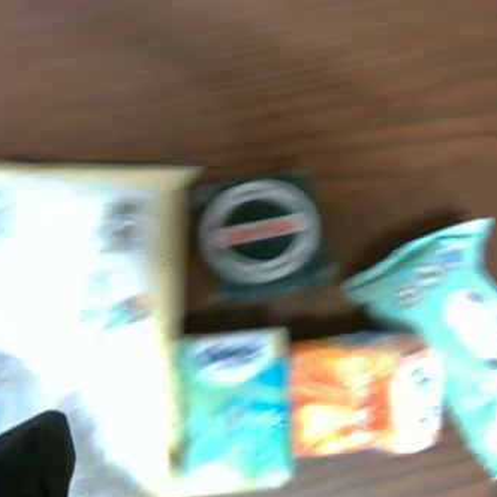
Counting the orange packet located at column 364, row 394 and the small blue-green packet located at column 232, row 410, how many lie further right in the image than the small blue-green packet located at column 232, row 410: none or one?
1: none
2: one
2: one
In a photo editor, should I drag the orange packet located at column 364, row 394 right or left to bring it horizontally closer to the cream packet located at column 36, row 328?
1: left
2: right
1: left
Would sliding the small blue-green packet located at column 232, row 410 a little leftward in the image bring it nearer to the cream packet located at column 36, row 328?
1: yes
2: no
1: yes
